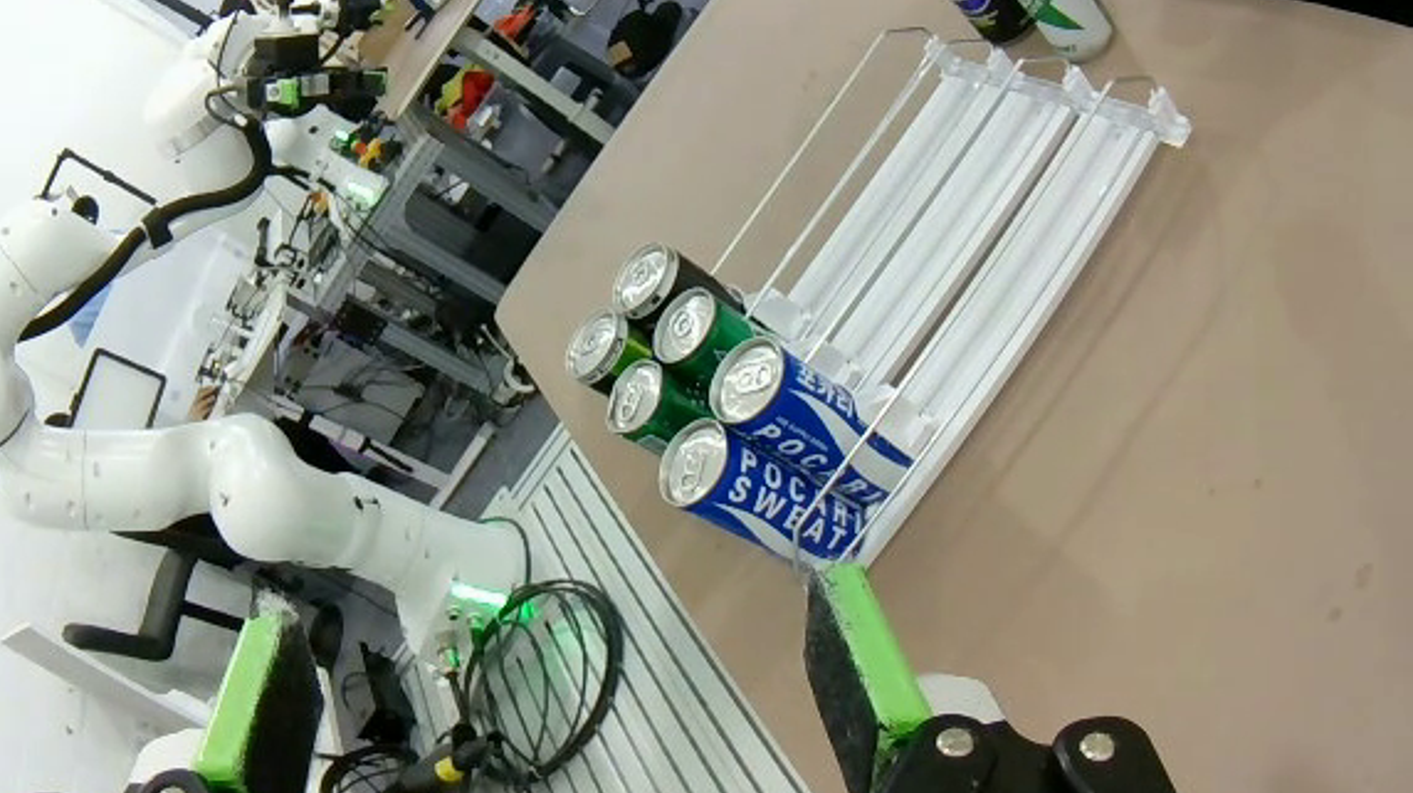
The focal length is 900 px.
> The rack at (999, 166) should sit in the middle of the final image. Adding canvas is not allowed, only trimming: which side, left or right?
left
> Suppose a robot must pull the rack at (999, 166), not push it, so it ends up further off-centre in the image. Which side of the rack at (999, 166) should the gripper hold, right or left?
right
